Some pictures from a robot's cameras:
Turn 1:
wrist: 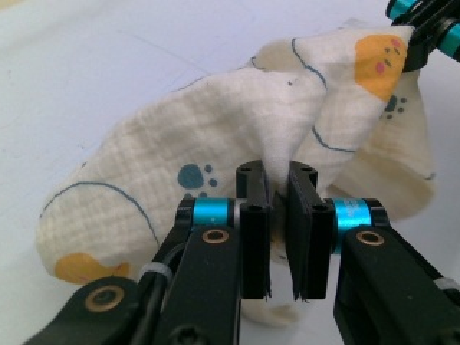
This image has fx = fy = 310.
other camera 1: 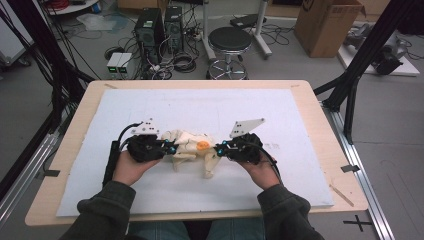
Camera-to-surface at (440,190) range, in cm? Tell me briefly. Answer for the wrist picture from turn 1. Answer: It's 22.9cm away.
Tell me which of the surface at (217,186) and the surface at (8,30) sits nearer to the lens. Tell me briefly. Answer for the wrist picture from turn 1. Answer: It looks like the surface at (217,186) is nearer.
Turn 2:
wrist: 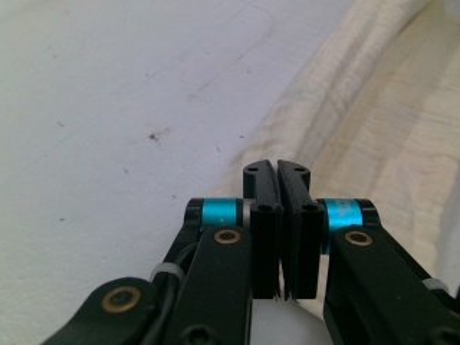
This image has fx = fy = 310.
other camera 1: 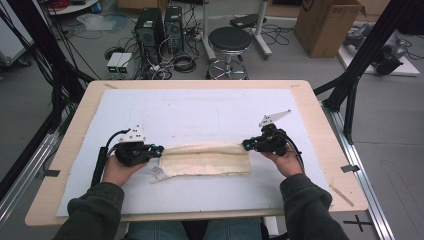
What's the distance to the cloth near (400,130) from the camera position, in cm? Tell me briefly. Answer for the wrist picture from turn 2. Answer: I'd say 19.3cm.
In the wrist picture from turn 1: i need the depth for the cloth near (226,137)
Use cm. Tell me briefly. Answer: Depth: 11.2cm.
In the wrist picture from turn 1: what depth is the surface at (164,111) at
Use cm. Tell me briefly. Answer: Roughly 11.6cm.
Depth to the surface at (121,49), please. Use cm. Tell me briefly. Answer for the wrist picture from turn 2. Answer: I'd estimate 23.6cm.
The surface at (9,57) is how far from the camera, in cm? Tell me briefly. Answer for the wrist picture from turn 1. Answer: I'd say 28.3cm.
